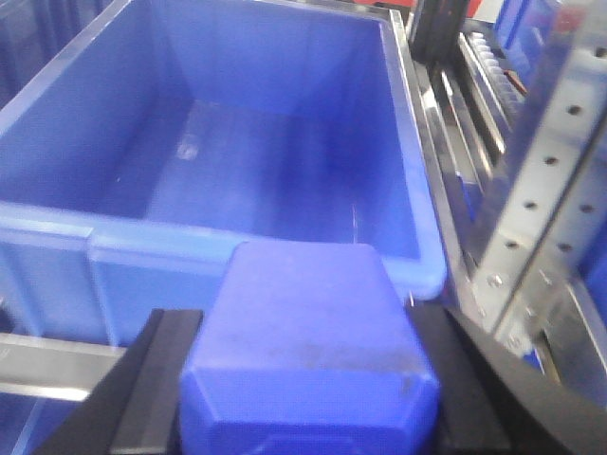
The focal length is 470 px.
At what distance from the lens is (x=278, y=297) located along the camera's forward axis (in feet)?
0.293

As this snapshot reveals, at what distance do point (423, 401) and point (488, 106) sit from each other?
881 millimetres

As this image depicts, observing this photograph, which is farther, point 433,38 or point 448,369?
point 433,38

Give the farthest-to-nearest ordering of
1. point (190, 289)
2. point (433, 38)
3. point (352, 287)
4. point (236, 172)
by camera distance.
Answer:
point (433, 38)
point (236, 172)
point (190, 289)
point (352, 287)

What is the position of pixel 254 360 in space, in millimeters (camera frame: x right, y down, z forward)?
(-8, 23, 72)

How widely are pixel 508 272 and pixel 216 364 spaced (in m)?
0.480

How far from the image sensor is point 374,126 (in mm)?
575

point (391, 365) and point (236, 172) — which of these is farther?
point (236, 172)

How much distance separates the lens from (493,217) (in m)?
0.476

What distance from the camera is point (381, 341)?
0.078 m

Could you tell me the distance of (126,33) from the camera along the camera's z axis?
1.937 feet

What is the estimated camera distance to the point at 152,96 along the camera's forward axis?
0.709 m

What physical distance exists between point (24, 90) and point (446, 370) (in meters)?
0.427

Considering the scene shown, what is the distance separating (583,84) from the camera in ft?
1.268

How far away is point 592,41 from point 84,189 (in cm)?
49.7

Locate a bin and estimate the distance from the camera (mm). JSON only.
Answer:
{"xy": [57, 242], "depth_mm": 310}

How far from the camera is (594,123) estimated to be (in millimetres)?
407

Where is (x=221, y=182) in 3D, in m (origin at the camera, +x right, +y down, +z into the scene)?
(-0.108, -0.040, 0.613)
